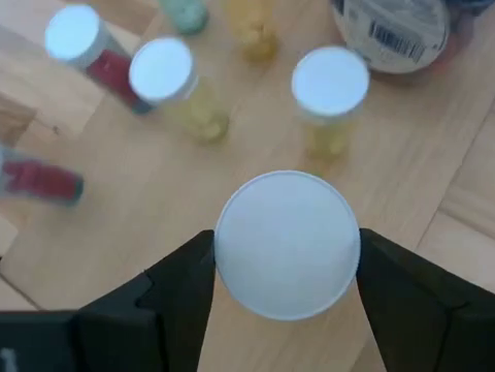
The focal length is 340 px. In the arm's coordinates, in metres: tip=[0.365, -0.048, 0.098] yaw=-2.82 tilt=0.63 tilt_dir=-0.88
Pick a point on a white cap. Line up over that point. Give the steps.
White cap: at (226, 257)
Going straight down, the gripper lands at: (283, 244)
Error right in the image ≈ -0.015 m
Error up in the image ≈ -0.004 m
Image right, in the arm's axes = (cos(yaw), sin(yaw)) = (cos(-2.82), sin(-2.82)) = (-0.949, -0.316)
Image up, in the arm's axes = (-sin(yaw), cos(yaw)) = (0.316, -0.949)
Move = error right * image right + error up * image up = -0.015 * (-0.949, -0.316) + (-0.004) * (0.316, -0.949) = (0.013, 0.009) m
New position = tip + move = (0.365, -0.048) + (0.013, 0.009) = (0.378, -0.039) m
Distance to move = sqrt(0.013^2 + 0.009^2) = 0.016 m
Lined up before moving (within 0.02 m)? 0.016 < 0.02, so yes
